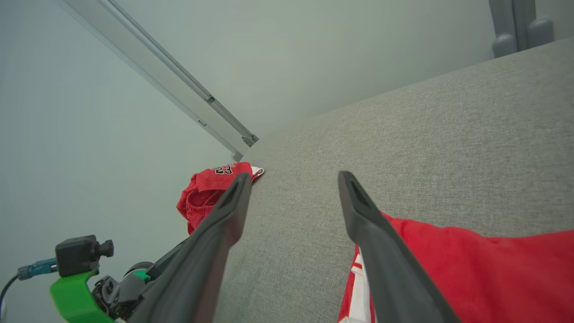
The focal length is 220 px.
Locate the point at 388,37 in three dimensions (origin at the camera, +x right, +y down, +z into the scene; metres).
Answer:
(0.237, -0.283, 0.507)

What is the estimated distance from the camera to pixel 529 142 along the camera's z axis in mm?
193

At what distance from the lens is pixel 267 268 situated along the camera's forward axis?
31.0 centimetres

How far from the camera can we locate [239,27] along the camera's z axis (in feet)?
1.995

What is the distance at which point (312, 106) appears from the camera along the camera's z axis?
724 millimetres

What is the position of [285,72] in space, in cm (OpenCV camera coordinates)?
(-0.3, -26.2, 66.2)

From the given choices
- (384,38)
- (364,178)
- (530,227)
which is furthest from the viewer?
(384,38)

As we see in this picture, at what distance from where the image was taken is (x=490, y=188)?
0.626ft

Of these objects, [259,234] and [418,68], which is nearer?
[259,234]

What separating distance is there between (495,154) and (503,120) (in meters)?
0.047

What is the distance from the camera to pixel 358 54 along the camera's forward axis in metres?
0.558

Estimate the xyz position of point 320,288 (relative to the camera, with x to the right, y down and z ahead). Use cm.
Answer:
(3.7, 13.9, 23.7)

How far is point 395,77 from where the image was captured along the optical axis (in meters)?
0.568

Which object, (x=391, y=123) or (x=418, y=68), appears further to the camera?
(x=418, y=68)

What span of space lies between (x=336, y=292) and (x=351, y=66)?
543 mm

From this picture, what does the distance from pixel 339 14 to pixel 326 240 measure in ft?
1.638

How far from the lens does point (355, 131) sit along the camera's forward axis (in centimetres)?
38.6

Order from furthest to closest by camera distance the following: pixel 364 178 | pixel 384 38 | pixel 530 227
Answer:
pixel 384 38 > pixel 364 178 > pixel 530 227

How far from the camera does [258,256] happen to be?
336 mm

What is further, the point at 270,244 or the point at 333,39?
the point at 333,39

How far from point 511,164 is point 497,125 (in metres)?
0.054

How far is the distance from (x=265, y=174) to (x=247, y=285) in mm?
247

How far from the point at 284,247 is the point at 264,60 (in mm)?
546
